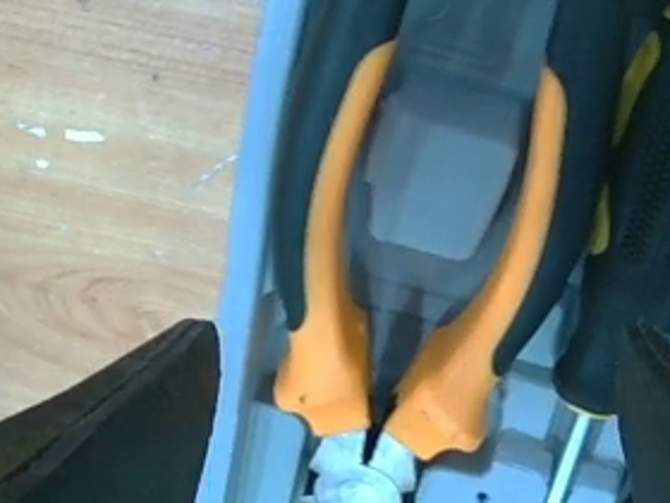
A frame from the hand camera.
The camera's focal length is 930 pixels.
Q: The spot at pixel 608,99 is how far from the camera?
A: About 16 centimeters.
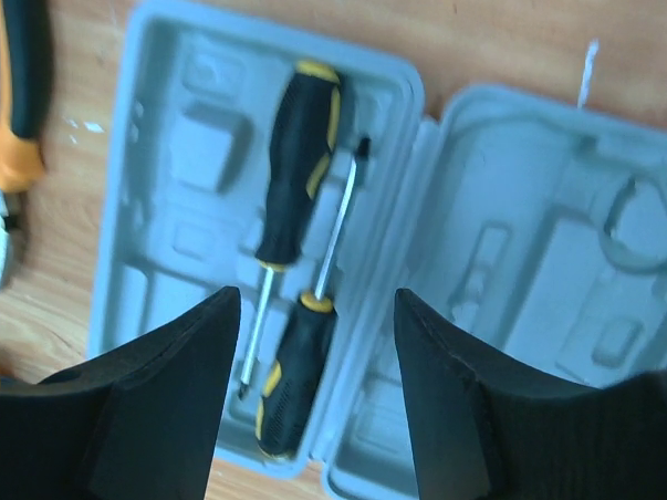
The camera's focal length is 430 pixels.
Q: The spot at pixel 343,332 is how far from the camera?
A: About 19 centimeters.
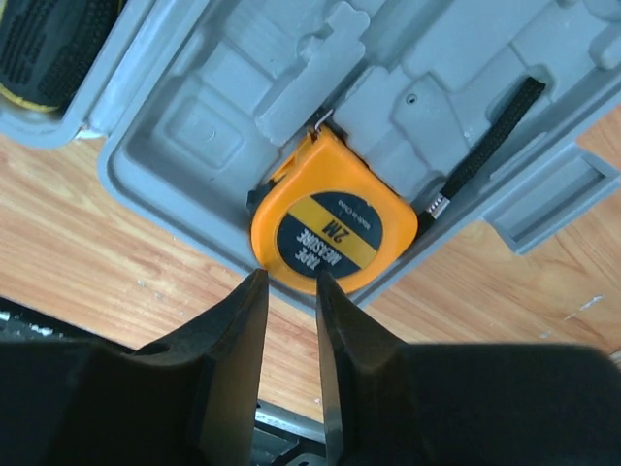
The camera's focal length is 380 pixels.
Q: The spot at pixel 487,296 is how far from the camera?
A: About 20 centimeters.
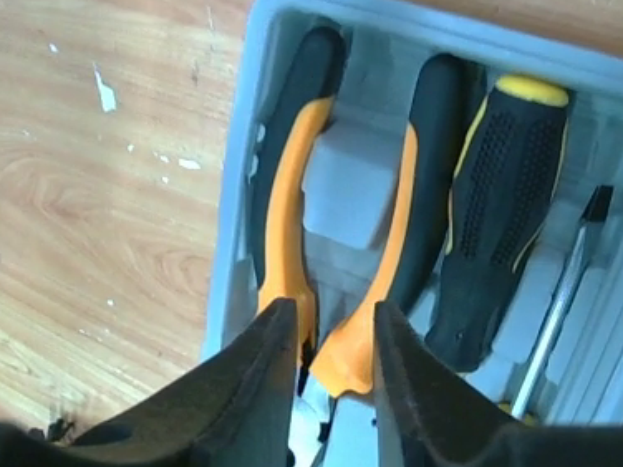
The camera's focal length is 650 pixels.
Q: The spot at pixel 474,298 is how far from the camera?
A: About 17 centimeters.
